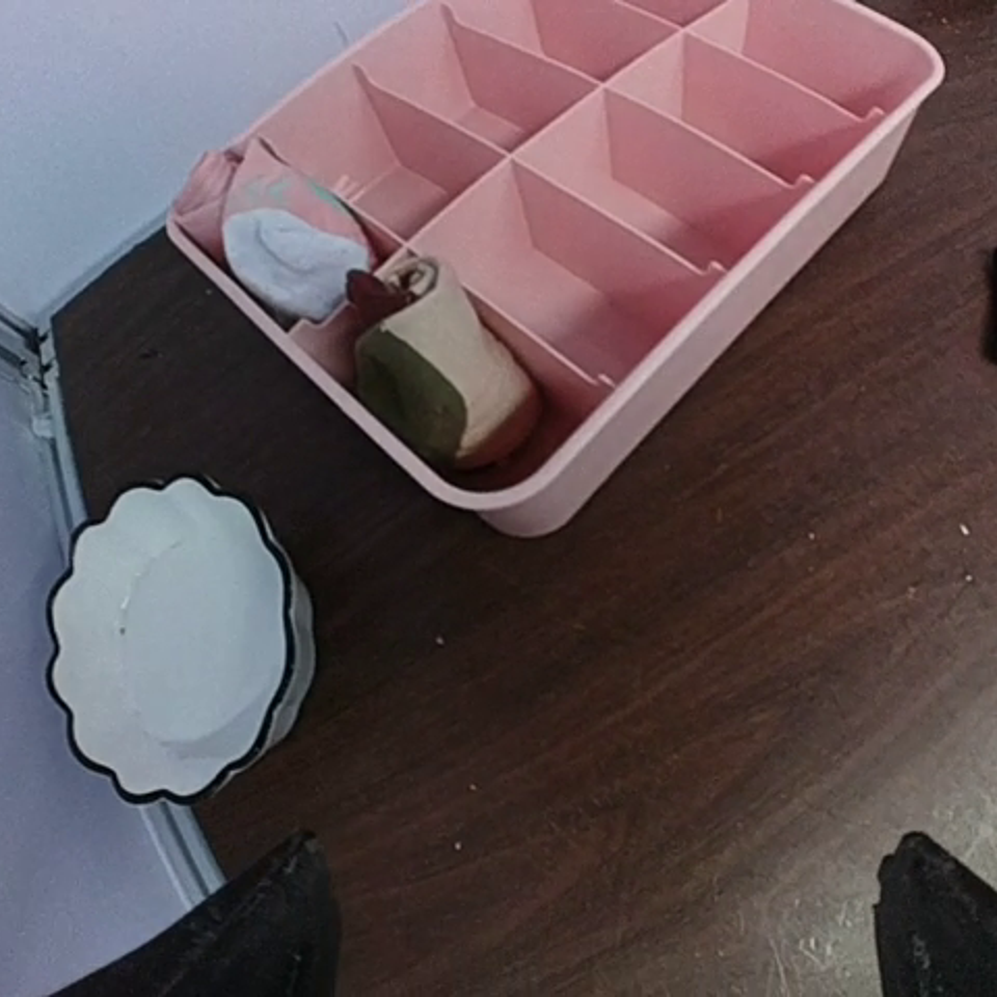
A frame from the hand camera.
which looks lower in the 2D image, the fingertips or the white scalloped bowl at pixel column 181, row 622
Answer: In the 2D image, the fingertips appear lower than the white scalloped bowl at pixel column 181, row 622.
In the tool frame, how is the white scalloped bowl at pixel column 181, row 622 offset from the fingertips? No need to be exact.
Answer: The gripper should go 20 cm left, 7 cm down and 17 cm forward.
